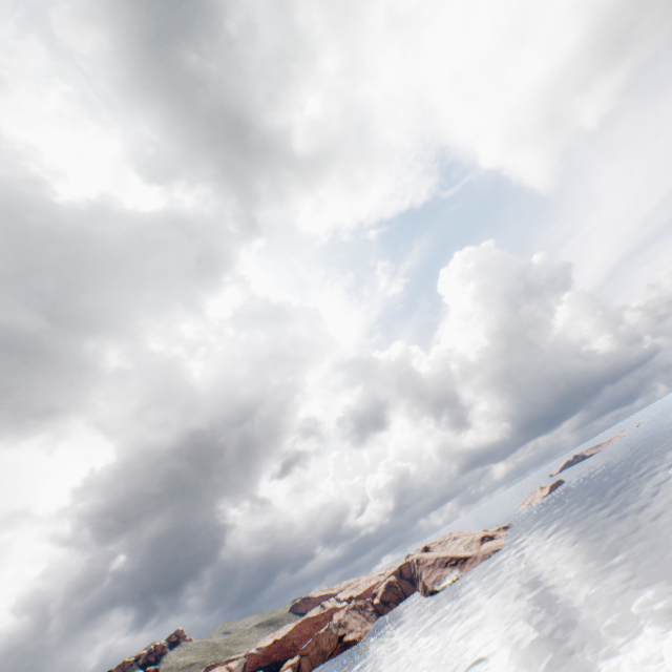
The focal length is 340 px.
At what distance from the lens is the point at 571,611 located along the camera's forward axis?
4522cm

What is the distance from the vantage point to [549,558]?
71750mm

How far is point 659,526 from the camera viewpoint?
2138 inches

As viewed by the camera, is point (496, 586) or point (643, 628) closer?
point (643, 628)

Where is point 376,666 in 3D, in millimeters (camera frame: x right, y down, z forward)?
(8572, 70025, 71250)

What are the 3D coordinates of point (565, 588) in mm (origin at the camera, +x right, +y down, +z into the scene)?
(36232, 39880, 53062)

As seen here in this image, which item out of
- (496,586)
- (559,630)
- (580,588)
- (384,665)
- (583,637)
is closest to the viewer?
(583,637)

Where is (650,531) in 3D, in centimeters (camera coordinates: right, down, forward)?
(5101, 3176, 5450)

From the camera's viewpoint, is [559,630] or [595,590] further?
[595,590]

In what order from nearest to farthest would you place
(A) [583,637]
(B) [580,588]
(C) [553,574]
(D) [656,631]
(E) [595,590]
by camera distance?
(D) [656,631], (A) [583,637], (E) [595,590], (B) [580,588], (C) [553,574]

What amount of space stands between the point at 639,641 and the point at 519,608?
94.8 feet

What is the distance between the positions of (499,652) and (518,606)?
1436 cm

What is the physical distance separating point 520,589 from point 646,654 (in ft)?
131

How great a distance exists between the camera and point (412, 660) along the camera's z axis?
2448 inches

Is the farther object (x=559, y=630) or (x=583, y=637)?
(x=559, y=630)

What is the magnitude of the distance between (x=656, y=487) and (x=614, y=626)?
55238mm

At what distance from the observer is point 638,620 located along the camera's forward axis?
116 ft

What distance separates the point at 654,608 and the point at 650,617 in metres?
1.83

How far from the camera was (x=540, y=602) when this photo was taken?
5372cm

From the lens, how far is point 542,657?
3919 cm

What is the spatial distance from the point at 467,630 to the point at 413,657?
40.6 feet

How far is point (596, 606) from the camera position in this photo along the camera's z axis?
4278cm

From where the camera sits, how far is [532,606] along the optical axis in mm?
53844
